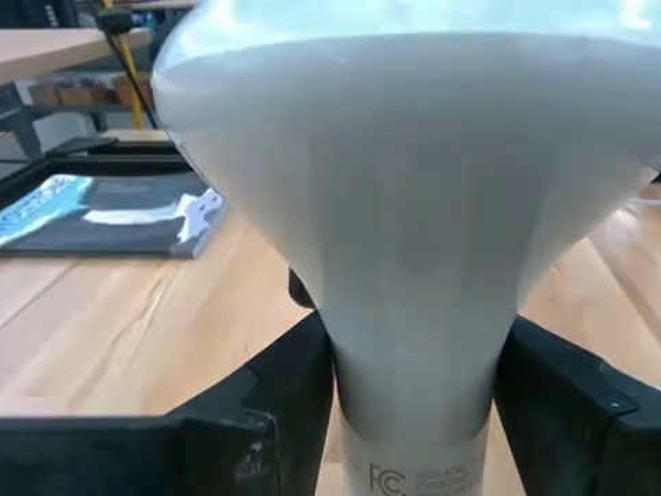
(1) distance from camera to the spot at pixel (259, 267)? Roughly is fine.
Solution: Close to 38 centimeters.
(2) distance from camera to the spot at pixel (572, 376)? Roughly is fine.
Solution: Close to 7 centimeters.
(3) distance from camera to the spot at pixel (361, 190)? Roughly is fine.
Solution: Close to 6 centimeters.
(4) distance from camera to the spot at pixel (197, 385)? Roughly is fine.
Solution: Close to 27 centimeters.
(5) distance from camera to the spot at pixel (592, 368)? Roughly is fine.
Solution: Close to 7 centimeters.
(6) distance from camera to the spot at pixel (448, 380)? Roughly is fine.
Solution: Close to 8 centimeters.
